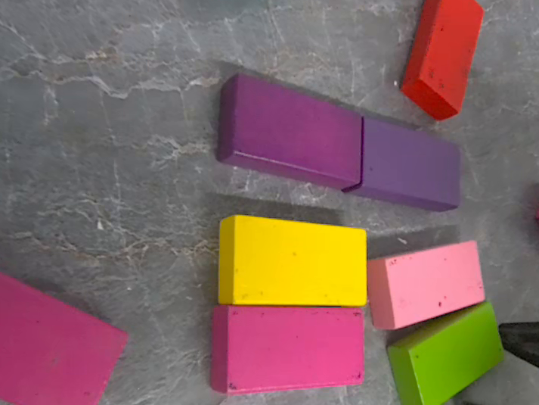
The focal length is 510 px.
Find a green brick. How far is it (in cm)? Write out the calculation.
Location: (448, 353)
Opposite edges: (427, 324), (465, 386)
Size in pixels = √((465 − 427)² + (386 − 324)²) = 73 px
Physical size ≈ 3.4 cm
Distance = focal length × physical size / size in pixels = 510 × 3.4 / 73 = 23.8 cm
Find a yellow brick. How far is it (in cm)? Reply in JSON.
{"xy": [286, 261], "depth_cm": 19.0}
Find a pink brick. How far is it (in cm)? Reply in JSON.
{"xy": [428, 283], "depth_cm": 22.8}
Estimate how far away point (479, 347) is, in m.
0.243
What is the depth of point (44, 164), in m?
0.161
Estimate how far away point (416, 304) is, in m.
0.223
